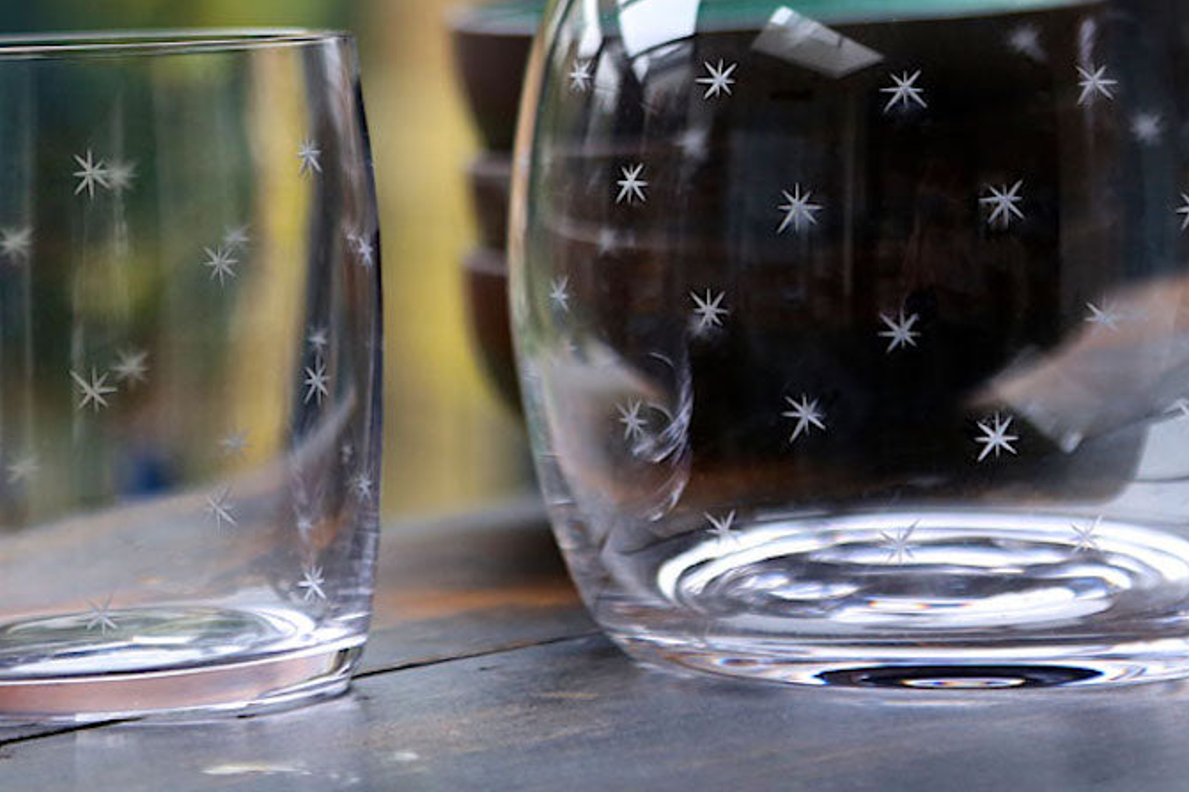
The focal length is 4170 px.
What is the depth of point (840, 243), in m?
0.517
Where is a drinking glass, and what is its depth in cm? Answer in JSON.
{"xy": [94, 371], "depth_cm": 50.0}
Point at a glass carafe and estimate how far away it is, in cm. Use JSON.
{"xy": [938, 62], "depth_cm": 51.9}
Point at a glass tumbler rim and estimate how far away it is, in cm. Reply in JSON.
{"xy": [85, 46], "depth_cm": 51.0}
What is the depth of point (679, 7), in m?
0.532
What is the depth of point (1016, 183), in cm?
51.6
